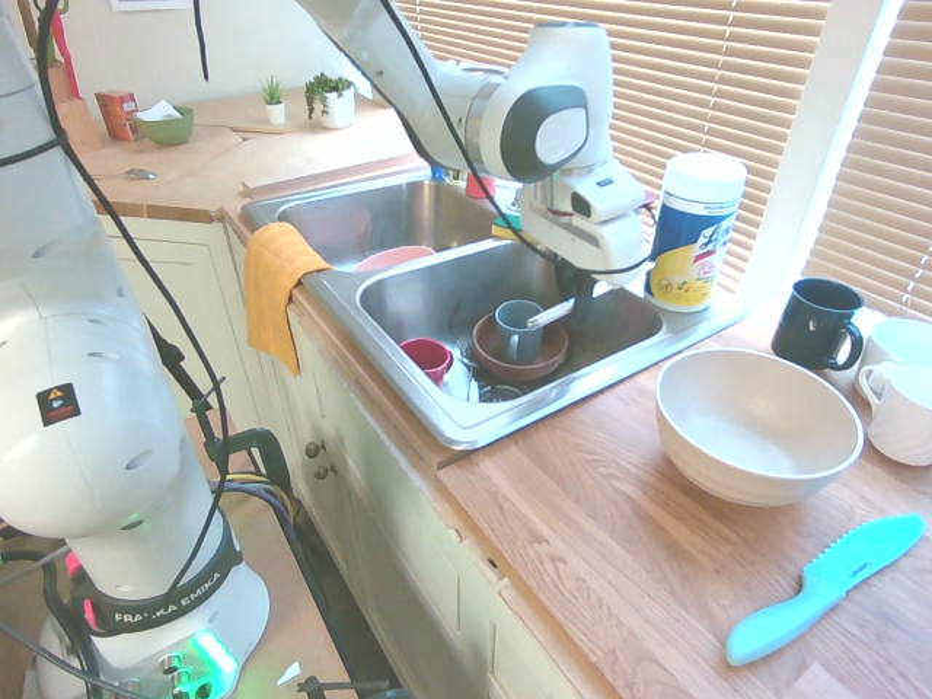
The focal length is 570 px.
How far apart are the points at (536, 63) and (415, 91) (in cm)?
11.6
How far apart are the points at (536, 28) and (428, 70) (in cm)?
10.9
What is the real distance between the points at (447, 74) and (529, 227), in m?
0.23
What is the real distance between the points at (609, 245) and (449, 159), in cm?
18.9
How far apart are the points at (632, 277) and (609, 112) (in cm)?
16.6
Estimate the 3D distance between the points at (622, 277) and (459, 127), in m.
0.23
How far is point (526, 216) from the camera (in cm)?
73.5
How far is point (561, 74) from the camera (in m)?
0.51
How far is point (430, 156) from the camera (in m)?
0.60
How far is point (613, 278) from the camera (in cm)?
61.6
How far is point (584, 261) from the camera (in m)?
0.65
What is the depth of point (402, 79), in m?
0.53
